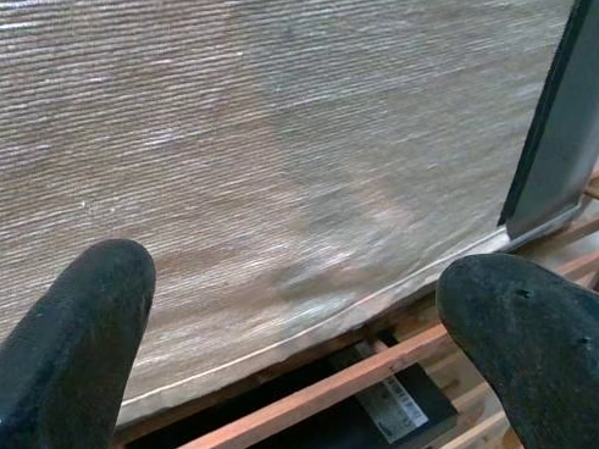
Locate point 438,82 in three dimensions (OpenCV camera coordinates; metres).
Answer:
(0.054, -0.056, 0.197)

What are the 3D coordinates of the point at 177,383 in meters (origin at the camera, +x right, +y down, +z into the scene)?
(-0.055, 0.071, 0.213)

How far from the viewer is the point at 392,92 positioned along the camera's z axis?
18.7cm

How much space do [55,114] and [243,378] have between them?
15.8 centimetres

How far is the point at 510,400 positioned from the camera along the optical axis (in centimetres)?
8.5

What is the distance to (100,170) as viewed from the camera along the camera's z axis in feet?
0.469

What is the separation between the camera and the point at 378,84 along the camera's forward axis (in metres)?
0.182

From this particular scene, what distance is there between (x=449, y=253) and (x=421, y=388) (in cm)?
20.1

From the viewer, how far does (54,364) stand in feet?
0.193

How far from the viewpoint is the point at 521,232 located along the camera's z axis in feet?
1.005

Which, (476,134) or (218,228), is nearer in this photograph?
(218,228)

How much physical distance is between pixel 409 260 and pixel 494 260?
6.48 inches

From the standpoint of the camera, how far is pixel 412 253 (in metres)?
0.253

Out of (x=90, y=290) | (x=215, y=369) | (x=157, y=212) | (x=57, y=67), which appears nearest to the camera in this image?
(x=90, y=290)

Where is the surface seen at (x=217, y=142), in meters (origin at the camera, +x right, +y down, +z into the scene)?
(-0.027, -0.027, 0.159)

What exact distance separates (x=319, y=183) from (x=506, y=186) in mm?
127

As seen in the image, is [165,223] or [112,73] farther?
[165,223]

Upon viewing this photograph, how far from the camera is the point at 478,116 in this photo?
0.222 metres

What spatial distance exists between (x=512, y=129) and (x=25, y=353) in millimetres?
236

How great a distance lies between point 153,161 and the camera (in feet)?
0.494

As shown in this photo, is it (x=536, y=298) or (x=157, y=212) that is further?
(x=157, y=212)

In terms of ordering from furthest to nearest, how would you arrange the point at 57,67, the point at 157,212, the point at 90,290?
the point at 157,212 > the point at 57,67 > the point at 90,290
